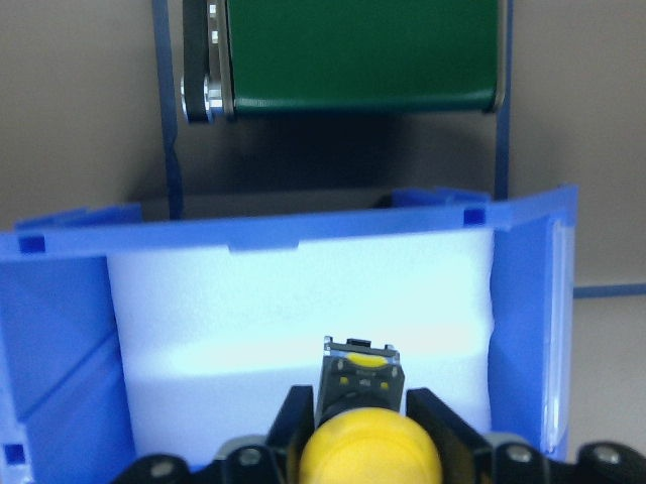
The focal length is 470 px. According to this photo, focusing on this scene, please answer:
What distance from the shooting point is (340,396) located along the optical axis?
0.509 feet

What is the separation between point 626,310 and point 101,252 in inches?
15.16

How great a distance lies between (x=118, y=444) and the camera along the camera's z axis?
0.307 meters

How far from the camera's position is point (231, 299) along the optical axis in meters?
0.320

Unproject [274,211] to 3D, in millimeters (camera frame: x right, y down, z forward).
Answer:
(-37, -22, 338)

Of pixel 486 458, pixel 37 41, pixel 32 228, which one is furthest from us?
pixel 37 41

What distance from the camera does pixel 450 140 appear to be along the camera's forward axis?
34.2 centimetres

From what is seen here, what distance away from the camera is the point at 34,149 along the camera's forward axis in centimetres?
31.8

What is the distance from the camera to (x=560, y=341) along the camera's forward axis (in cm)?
29.0

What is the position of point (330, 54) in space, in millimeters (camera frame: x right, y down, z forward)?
(3, -102, 256)

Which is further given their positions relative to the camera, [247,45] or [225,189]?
[225,189]

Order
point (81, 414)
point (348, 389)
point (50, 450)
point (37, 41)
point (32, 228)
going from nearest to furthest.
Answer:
point (348, 389) → point (32, 228) → point (50, 450) → point (81, 414) → point (37, 41)

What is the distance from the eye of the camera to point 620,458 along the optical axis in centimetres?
10.3

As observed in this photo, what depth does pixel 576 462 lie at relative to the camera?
0.344ft

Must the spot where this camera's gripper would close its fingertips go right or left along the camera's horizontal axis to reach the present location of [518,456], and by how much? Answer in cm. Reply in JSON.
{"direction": "right", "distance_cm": 3.2}

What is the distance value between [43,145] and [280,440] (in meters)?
0.292

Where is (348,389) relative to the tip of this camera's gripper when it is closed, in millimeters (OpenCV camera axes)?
(-4, -8, -1)

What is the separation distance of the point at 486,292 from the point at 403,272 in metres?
0.062

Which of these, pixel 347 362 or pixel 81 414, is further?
pixel 81 414

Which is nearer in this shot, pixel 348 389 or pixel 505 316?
pixel 348 389

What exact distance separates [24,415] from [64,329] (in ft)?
0.168

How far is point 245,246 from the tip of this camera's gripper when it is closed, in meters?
0.083

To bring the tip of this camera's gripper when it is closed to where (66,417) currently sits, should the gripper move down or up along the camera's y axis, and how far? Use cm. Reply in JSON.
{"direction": "down", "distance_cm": 3.3}

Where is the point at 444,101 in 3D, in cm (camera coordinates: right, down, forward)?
(6.8, -8.0, 26.7)

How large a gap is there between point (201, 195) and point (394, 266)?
0.145 metres

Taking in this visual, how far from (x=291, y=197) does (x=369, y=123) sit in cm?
7.7

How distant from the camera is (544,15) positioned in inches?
13.14
